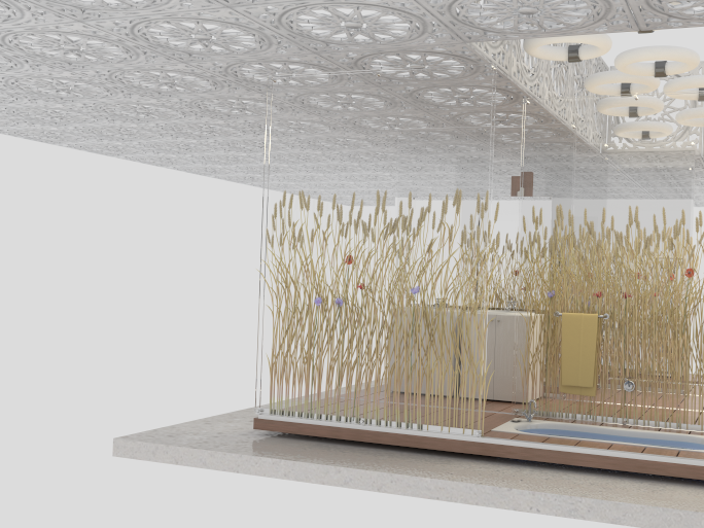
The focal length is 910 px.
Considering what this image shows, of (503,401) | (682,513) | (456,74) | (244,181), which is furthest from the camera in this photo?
(244,181)

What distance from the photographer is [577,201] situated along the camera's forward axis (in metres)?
7.29

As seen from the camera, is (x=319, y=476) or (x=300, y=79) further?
(x=300, y=79)

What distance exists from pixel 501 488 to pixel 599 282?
232 cm

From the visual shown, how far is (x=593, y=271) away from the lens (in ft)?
23.7

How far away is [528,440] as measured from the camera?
6.27 metres

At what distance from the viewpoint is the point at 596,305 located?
720 centimetres

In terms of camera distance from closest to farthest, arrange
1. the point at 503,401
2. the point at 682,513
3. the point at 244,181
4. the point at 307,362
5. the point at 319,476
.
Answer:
1. the point at 682,513
2. the point at 319,476
3. the point at 307,362
4. the point at 503,401
5. the point at 244,181

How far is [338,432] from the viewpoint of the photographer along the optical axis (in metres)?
6.76

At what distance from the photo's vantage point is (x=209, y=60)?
7.44 m

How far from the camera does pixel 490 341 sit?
8.26 metres

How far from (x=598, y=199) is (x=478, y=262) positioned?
1497 mm

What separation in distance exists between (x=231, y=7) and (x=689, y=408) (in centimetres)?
445

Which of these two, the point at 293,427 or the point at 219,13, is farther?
the point at 293,427

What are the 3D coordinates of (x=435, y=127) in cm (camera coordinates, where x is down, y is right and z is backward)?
(-97, 60, -649)

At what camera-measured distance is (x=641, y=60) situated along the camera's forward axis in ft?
25.1

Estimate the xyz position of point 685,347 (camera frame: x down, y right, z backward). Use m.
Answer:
(0.64, 2.56, -6.91)

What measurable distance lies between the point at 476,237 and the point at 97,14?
118 inches

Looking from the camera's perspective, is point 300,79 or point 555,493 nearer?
point 555,493

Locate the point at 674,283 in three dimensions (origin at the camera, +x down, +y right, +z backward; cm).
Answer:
(15, 249, -695)

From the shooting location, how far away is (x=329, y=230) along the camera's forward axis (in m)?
6.82

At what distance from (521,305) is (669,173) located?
1.56 metres

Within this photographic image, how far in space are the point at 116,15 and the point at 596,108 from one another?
370 centimetres
